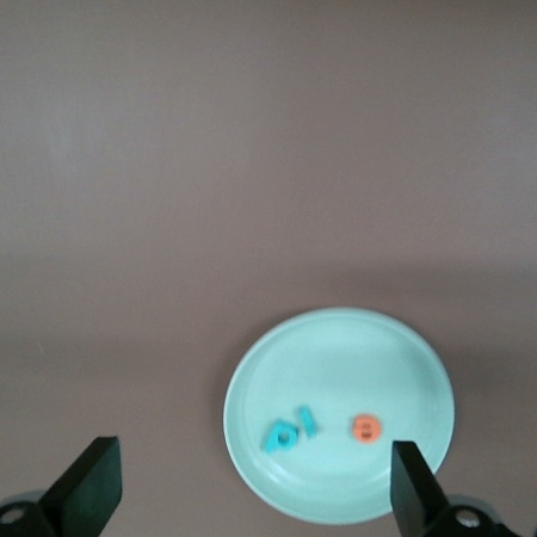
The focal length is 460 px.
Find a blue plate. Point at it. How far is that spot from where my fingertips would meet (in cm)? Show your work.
Where the fingertips would meet: at (260, 450), depth ≈ 16.4 cm
Blue plate: at (328, 366), depth ≈ 40.8 cm
Forward = object depth − fingertip depth = 40.8 − 16.4 = 24.4 cm
Right of the fingertips ≈ 4.4 cm
Down from the fingertips ≈ 1.5 cm
Straight-line distance = √(forward² + right² + down²) = √(24.4² + 4.4² + 1.5²) = 24.8 cm
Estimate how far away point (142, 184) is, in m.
0.39
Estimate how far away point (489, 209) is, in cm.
38.7
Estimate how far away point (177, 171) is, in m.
0.38
